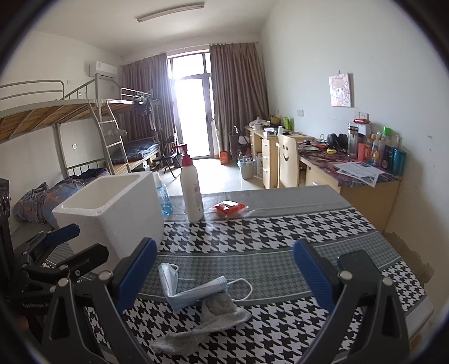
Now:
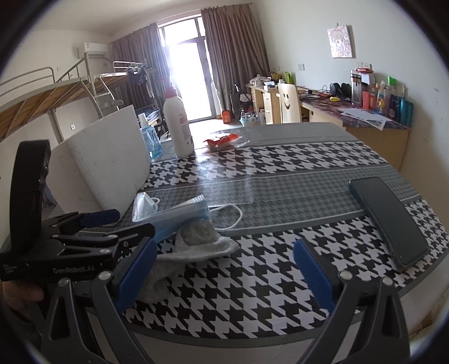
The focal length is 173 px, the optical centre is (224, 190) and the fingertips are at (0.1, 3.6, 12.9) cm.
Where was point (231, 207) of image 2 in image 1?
[243, 281]
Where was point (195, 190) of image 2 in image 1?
[210, 262]
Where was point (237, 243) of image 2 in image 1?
[249, 312]
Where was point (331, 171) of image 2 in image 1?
[324, 245]
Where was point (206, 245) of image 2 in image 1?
[228, 315]
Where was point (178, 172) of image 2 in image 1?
[191, 239]
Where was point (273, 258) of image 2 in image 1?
[275, 322]
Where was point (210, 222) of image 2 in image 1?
[229, 296]
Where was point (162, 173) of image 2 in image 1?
[176, 237]
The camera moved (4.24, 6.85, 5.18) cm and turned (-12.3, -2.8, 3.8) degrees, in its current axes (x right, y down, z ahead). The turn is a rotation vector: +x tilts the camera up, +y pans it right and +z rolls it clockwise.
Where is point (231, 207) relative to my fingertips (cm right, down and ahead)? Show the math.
Same point in image 1: (243, 281)
Lens distortion: too large to triangulate
Depth: about 23.1 cm
Right of the camera = (x - centre x) * depth / focal length = (231 - 224) * 23.1 / 173 = 0.9 cm
Down from the camera = (y - centre y) * depth / focal length = (207 - 190) * 23.1 / 173 = 2.3 cm
Offset = (right, down, depth) - fingertips = (0.9, 2.3, 23.1) - (0.1, 3.6, 12.9) = (0.8, -1.3, 10.2) cm
Between the fingers? no
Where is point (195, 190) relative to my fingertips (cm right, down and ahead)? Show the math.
Same point in image 1: (210, 262)
Lens distortion: too large to triangulate
Depth: about 27.5 cm
Right of the camera: about -4.8 cm
Down from the camera: about 0.0 cm
Offset = (right, down, depth) - fingertips = (-4.8, 0.0, 27.5) - (0.1, 3.6, 12.9) = (-4.9, -3.6, 14.6) cm
Between the fingers? no
